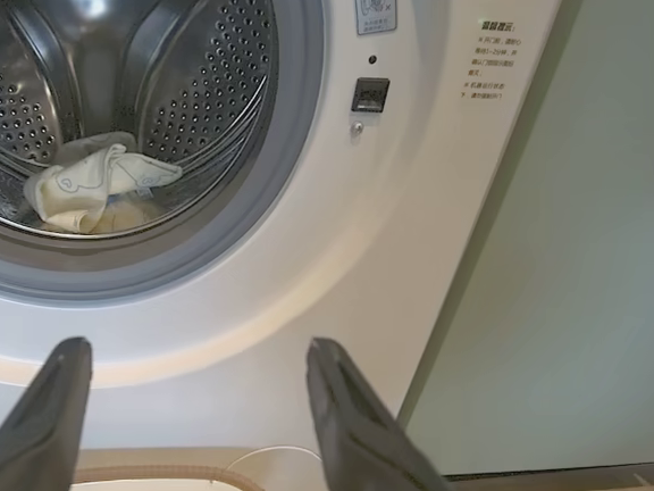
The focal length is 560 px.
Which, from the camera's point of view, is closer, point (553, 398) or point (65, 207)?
point (65, 207)

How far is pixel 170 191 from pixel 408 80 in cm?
18.8

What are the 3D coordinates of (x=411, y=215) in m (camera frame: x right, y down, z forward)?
(0.059, -0.021, 0.430)

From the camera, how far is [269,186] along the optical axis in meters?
0.408

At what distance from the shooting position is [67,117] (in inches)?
15.60

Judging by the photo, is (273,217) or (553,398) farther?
(553,398)

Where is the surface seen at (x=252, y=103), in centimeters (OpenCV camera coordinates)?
(-5.3, -9.9, 39.6)

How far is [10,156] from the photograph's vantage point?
0.402 metres

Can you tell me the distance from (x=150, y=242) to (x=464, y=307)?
267 millimetres

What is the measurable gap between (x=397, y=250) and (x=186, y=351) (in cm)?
19.3

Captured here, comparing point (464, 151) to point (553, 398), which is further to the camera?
point (553, 398)

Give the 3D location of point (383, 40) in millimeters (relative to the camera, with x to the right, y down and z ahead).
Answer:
(33, -128, 371)

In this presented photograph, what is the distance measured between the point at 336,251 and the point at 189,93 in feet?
0.534

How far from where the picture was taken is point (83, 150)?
413 mm

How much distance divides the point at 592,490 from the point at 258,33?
0.736 metres

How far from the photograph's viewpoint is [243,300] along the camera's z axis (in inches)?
17.87

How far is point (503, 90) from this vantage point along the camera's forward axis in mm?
394

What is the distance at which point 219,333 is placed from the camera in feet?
1.518

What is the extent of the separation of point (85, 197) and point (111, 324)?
0.354 ft

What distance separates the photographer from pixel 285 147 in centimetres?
39.3

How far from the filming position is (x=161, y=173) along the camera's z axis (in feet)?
1.376
